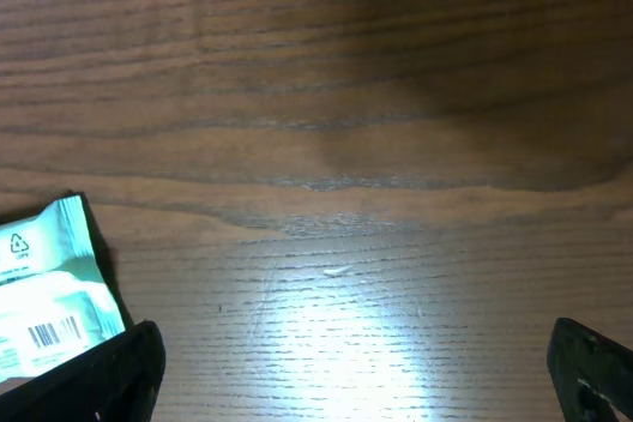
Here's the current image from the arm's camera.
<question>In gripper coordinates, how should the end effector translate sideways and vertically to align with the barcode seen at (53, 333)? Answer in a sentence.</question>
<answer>Shift 14.2 centimetres left and 5.8 centimetres down.</answer>
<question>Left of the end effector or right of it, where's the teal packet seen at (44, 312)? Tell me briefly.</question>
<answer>Left.</answer>
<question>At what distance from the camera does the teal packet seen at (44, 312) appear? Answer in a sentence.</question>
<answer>I'd say 18.2 centimetres.</answer>
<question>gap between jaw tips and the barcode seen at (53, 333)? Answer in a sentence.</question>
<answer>Distance is 16.9 centimetres.</answer>
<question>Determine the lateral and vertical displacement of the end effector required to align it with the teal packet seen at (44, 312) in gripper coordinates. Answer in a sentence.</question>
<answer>Shift 14.4 centimetres left and 4.7 centimetres down.</answer>
